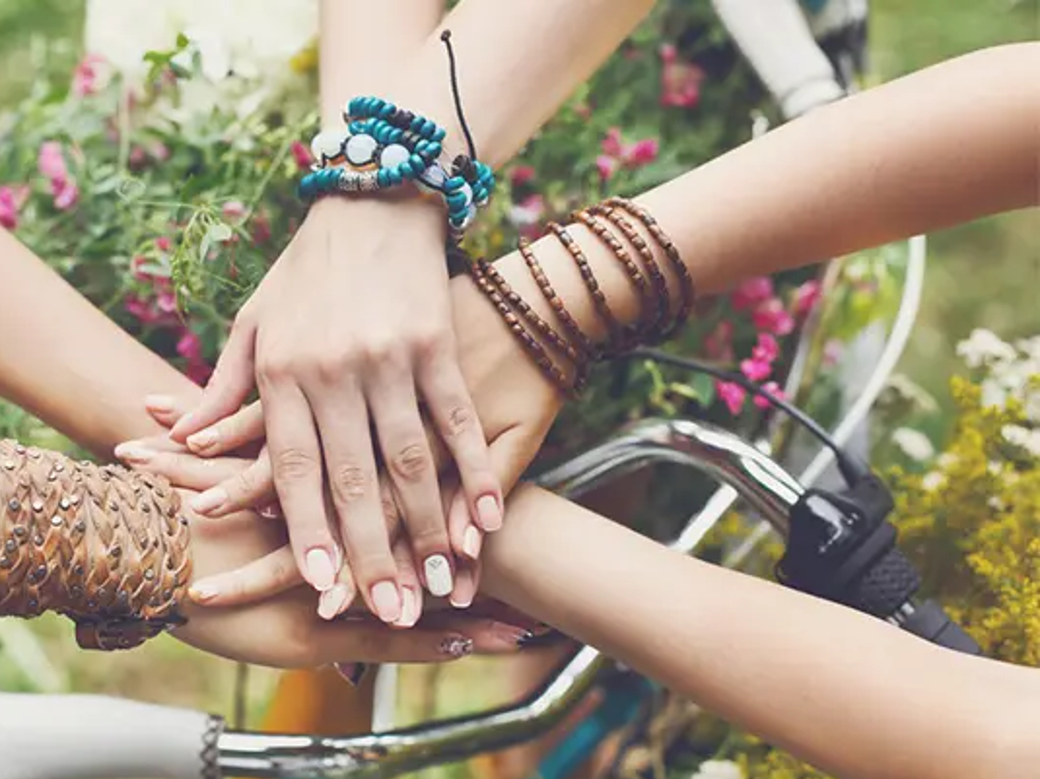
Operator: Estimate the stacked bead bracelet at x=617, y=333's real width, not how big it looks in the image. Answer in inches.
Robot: approximately 2.4 inches
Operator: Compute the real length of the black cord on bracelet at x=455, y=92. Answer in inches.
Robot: approximately 2.2 inches
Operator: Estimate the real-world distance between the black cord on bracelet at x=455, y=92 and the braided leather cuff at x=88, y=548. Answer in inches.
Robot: approximately 9.5 inches
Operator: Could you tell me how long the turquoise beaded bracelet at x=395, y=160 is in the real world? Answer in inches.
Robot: approximately 3.0 inches
